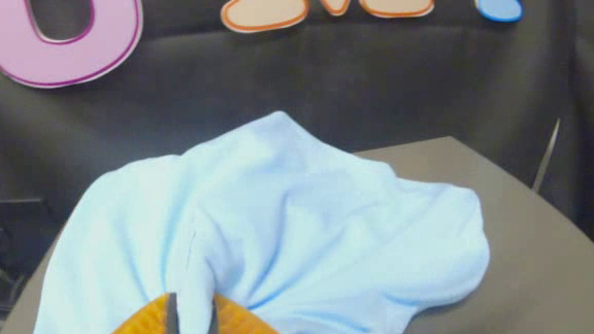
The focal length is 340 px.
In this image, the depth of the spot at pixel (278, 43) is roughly 41.5 cm.
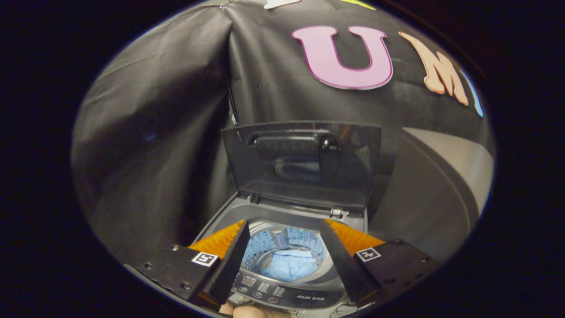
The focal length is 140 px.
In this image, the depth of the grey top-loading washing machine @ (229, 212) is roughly 31.6 cm.
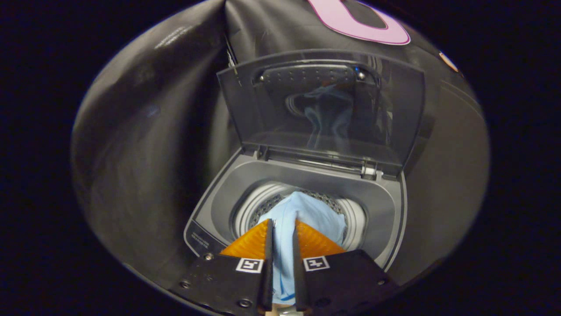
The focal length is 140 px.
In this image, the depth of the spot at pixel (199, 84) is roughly 27.2 cm.
